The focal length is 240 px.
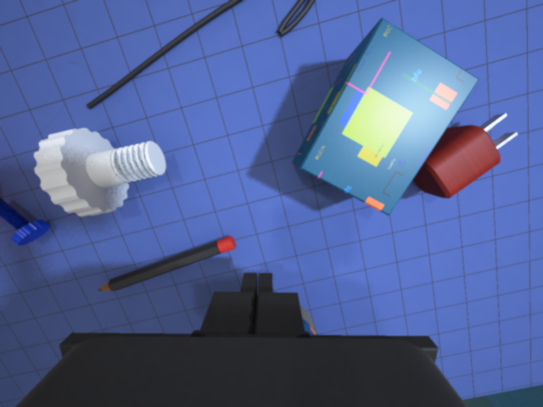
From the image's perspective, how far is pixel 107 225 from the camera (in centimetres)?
16.9

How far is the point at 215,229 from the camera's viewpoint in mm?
169

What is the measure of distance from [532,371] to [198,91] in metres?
0.338

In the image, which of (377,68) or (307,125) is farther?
(307,125)

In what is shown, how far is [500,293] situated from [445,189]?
118mm

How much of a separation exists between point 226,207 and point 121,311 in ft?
0.393

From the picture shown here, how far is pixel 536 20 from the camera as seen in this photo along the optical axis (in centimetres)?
13.8

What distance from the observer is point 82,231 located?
0.170 metres

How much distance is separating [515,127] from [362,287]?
0.145 metres

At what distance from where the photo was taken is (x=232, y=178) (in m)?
0.160

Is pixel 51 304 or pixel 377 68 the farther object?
pixel 51 304

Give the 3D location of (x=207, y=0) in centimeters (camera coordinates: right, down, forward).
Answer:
(-3.7, -11.7, 13.6)

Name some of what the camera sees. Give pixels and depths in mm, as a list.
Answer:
- pencil (170, 264): 165 mm
- plug (461, 158): 127 mm
- bolt (92, 172): 126 mm
- box (383, 116): 105 mm

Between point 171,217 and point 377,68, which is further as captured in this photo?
point 171,217

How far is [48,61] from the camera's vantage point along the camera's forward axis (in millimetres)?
144

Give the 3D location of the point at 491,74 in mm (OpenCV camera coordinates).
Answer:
(134, -79, 145)

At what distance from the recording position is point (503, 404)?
2.469 feet

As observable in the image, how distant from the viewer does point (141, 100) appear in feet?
0.489
